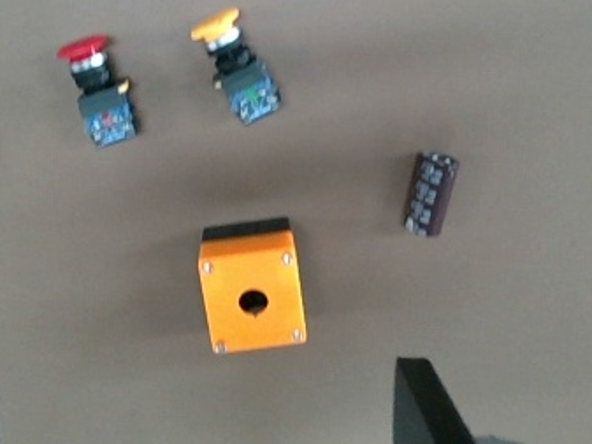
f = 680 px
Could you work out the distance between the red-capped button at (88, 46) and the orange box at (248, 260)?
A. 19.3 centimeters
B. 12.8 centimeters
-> A
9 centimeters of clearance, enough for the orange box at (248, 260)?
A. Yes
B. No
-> A
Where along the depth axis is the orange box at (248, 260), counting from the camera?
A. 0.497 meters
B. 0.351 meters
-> A
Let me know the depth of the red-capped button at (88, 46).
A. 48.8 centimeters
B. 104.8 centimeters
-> A
